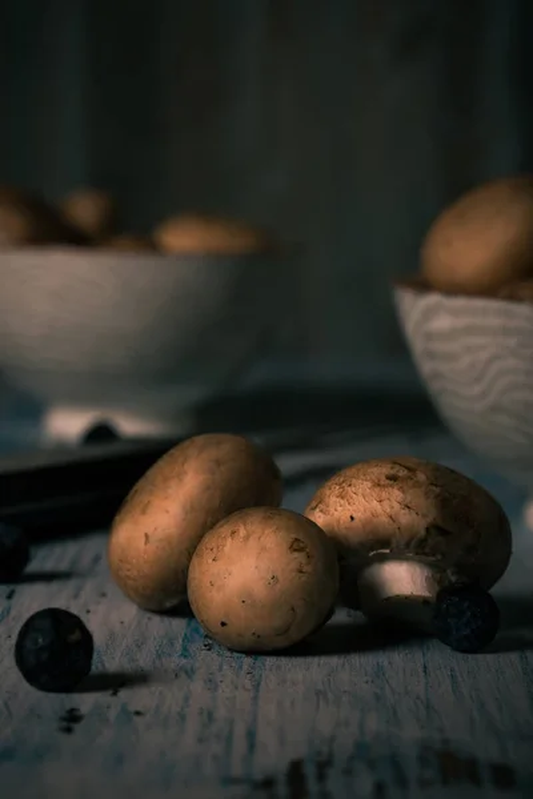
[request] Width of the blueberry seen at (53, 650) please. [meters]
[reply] 0.015 m
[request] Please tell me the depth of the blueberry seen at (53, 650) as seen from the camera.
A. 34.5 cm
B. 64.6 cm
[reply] A.
